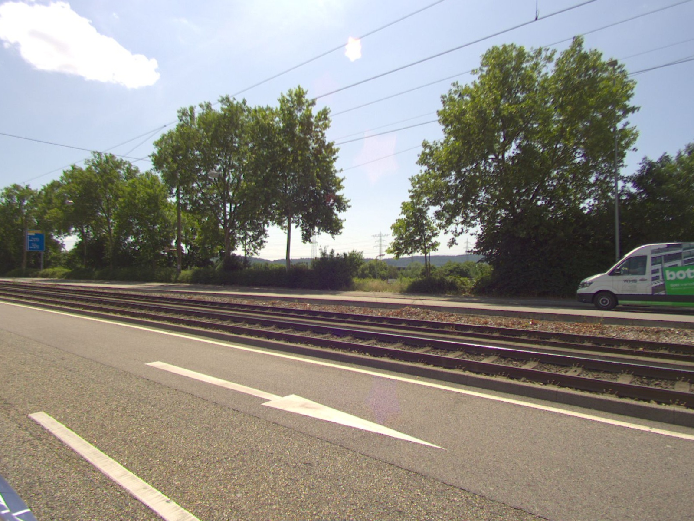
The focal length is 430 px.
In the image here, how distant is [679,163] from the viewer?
857 inches

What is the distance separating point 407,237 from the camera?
30.4 metres

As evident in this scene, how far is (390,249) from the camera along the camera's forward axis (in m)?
29.4

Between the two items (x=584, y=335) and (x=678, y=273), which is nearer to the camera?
(x=584, y=335)

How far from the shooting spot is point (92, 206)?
54.0m

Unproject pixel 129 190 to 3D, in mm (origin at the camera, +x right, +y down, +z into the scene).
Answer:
(-25052, -7818, 48944)

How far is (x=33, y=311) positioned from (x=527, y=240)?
2383 cm

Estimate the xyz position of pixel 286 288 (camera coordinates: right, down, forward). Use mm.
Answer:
(-5150, 2274, 36265)

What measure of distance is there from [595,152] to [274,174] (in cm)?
2272

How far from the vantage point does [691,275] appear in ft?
51.2

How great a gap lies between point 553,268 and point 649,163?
675 cm

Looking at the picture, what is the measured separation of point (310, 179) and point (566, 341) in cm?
2551

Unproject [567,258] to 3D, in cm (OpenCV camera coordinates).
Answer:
(1202, -12, 2419)

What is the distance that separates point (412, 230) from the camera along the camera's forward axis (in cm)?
3045

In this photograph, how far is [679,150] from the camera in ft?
71.4

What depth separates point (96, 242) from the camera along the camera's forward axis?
6254 centimetres

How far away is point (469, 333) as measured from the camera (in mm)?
9899

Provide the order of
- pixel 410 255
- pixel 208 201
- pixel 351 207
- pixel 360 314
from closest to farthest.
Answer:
pixel 360 314 < pixel 410 255 < pixel 351 207 < pixel 208 201

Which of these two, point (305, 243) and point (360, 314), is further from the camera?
point (305, 243)

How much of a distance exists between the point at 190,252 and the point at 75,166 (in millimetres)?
20094

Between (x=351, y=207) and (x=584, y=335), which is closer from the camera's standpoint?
(x=584, y=335)

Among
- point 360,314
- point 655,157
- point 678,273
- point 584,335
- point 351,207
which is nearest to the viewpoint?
point 584,335

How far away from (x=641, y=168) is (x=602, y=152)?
201cm
